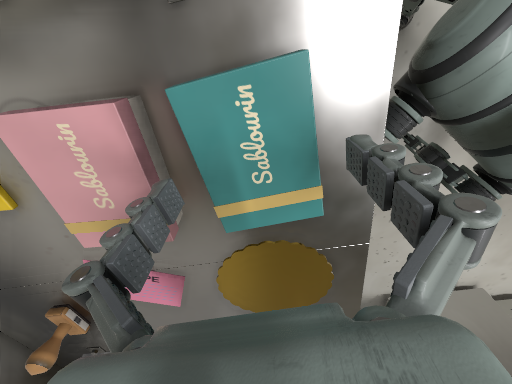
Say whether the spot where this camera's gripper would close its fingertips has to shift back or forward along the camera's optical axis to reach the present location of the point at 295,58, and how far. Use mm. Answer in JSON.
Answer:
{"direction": "back", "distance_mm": 25}

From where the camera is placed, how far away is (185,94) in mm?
134

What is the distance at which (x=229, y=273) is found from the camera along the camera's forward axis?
288 millimetres

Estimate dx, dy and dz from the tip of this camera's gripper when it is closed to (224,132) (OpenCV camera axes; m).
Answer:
(-0.023, -0.027, -0.002)

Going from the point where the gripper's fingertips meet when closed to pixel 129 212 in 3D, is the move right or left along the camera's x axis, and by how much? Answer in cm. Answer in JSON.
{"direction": "left", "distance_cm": 7.3}

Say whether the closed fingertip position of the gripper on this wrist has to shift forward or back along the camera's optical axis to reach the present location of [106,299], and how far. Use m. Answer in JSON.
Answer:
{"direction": "back", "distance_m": 0.073}

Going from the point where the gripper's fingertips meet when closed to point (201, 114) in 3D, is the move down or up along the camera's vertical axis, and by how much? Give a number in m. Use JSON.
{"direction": "up", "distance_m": 0.037}

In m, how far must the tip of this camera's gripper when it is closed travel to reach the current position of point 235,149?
0.024

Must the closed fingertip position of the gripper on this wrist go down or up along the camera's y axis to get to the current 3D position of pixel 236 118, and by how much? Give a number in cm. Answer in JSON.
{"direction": "up", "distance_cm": 3.5}

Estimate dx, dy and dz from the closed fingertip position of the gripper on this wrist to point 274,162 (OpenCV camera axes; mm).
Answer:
(12, -8, 10)

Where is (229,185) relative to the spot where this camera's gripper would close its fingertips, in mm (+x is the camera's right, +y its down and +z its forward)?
(-22, 8, 21)

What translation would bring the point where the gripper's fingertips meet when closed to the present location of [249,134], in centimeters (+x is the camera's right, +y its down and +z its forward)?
(-0.6, -2.6, -0.1)

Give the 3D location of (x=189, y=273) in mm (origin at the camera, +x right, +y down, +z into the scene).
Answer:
(-89, 109, 293)

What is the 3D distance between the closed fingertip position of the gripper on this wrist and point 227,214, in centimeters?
5.5

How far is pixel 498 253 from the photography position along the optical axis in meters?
1.560

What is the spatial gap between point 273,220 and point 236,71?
11.7cm

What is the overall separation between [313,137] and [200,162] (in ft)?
0.269

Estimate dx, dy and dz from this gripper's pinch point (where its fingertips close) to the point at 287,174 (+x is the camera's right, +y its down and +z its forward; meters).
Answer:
(0.022, 0.000, 0.016)

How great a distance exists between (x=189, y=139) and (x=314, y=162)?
9.0cm

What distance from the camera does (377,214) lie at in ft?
4.479
